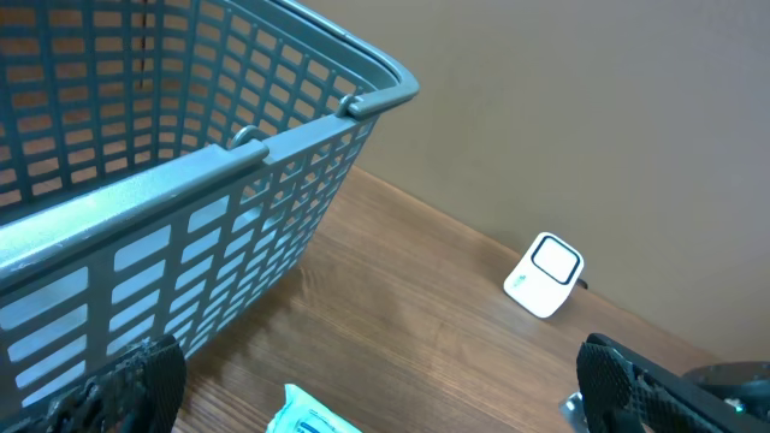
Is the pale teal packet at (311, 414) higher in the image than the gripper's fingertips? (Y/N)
N

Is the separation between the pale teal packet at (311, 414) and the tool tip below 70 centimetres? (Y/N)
Y

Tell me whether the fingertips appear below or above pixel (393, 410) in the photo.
above

